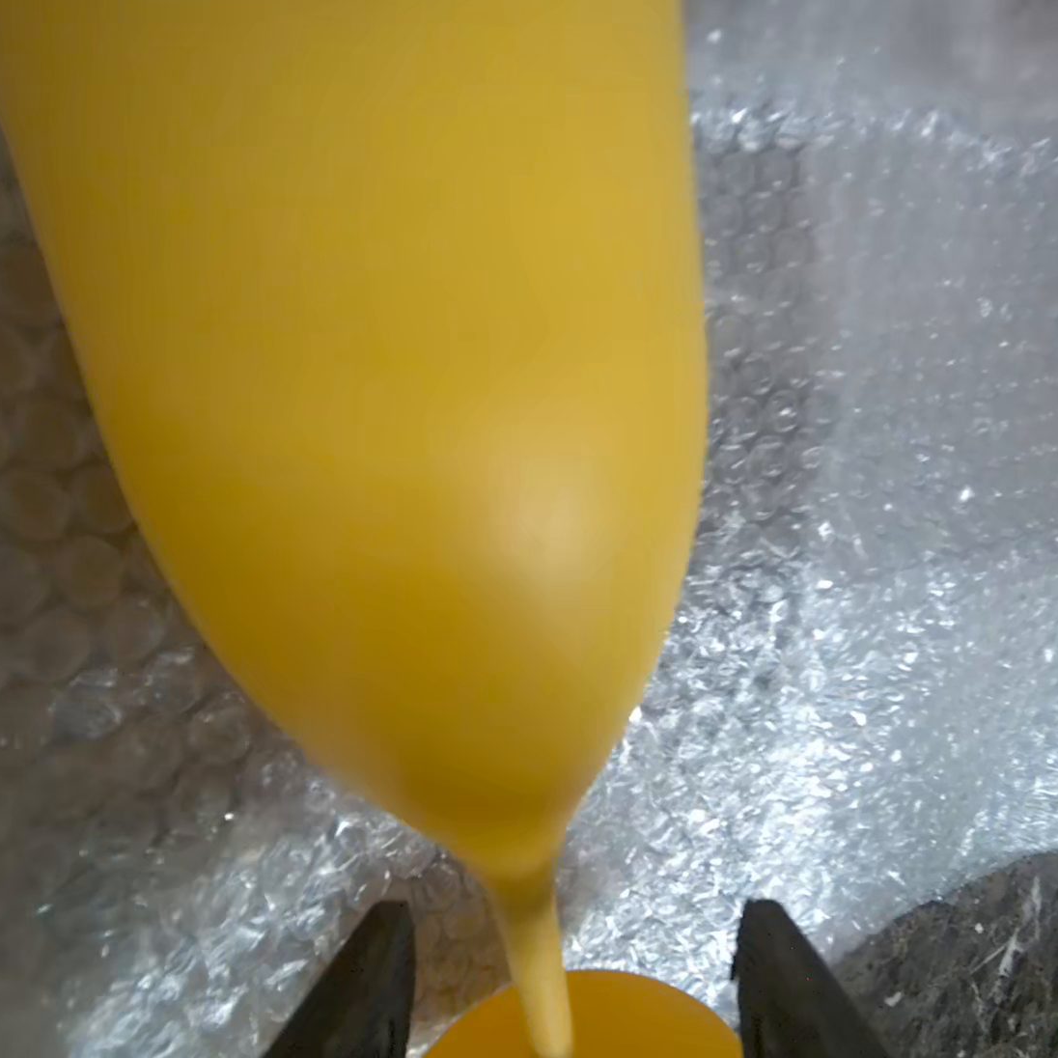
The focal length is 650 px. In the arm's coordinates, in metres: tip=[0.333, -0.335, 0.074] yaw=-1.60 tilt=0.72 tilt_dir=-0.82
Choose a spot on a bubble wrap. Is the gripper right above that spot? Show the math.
Bubble wrap: at (12, 878)
Going straight down, the gripper lands at: (567, 932)
Gap right in the picture ~ -0.072 m
Gap up in the picture ~ 0.004 m
Picture right, in the arm's axes = (cos(yaw), sin(yaw)) = (cos(-1.60), sin(-1.60)) = (-0.029, -1.000)
Picture up, in the arm's axes = (-sin(yaw), cos(yaw)) = (1.000, -0.029)
Move = gap right * picture right + gap up * picture up = -0.072 * (-0.029, -1.000) + 0.004 * (1.000, -0.029) = (0.006, 0.072) m
Goal = tip + move = (0.333, -0.335) + (0.006, 0.072) = (0.339, -0.263) m
Distance to move = sqrt(0.006**2 + 0.072**2) = 0.072 m
Lined up (within 0.02 m)? 0.072 >= 0.02, so no
